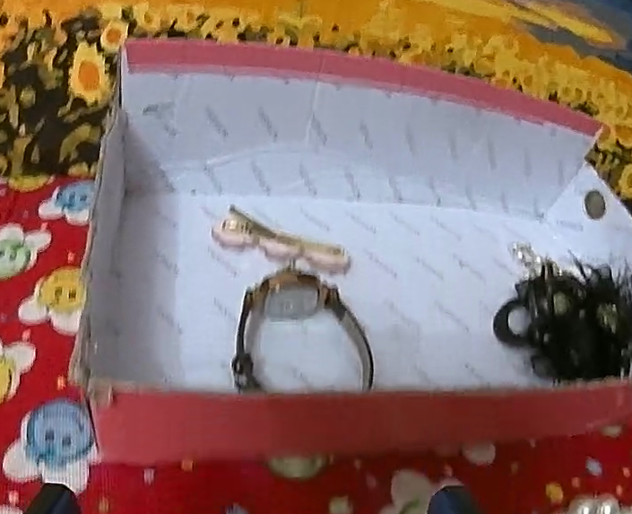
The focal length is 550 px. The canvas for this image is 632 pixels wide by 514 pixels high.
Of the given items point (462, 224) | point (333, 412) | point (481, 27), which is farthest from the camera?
point (462, 224)

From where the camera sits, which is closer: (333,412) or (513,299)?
(333,412)

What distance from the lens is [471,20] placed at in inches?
11.44

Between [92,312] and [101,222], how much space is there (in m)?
0.050

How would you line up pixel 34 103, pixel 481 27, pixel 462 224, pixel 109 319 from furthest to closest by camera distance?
1. pixel 462 224
2. pixel 481 27
3. pixel 34 103
4. pixel 109 319

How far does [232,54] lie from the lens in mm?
251

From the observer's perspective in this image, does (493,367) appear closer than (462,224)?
Yes

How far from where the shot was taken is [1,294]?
0.221m

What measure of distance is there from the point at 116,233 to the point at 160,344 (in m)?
0.076

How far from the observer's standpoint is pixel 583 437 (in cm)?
23.0

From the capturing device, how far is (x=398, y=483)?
195mm

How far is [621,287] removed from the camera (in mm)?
248

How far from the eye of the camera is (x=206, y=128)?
0.916 ft

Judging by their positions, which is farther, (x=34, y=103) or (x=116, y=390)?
(x=34, y=103)

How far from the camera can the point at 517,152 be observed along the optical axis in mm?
321

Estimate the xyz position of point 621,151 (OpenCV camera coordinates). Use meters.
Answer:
(0.224, -0.085, 0.358)

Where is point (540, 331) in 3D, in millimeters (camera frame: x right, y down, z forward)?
(104, 31, 240)

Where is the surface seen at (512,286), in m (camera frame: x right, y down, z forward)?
(0.110, 0.014, 0.298)

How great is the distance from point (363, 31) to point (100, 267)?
0.614 ft

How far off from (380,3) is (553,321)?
18.4 centimetres

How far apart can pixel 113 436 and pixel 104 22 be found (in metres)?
0.208

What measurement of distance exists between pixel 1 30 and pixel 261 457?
0.249m

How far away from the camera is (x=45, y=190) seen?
0.284 meters
